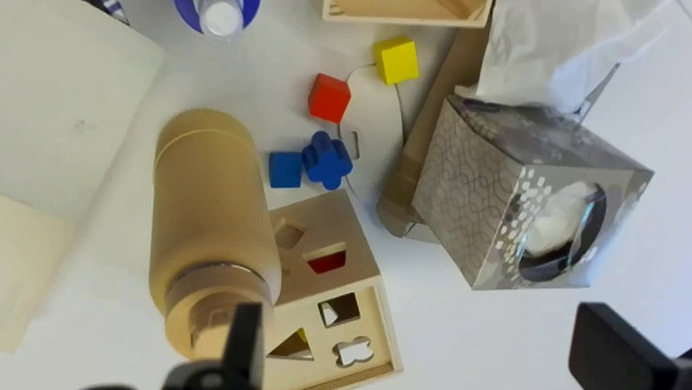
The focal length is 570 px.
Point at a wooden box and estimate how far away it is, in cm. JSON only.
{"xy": [323, 283], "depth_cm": 49.2}
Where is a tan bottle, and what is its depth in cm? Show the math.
Position in the image: (209, 202)
Edges: (152, 234), (274, 234)
Size in the image = 274 − 152 = 122 px
Actual size ≈ 8.7 cm
Depth = focal length × actual size / size in the image = 570 × 8.7 / 122 = 40.6 cm
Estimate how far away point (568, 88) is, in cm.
48.5
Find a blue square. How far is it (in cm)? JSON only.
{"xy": [285, 168], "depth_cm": 54.1}
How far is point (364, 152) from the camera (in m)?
0.570
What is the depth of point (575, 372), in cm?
15.6
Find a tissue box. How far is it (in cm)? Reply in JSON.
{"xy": [538, 202], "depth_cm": 42.6}
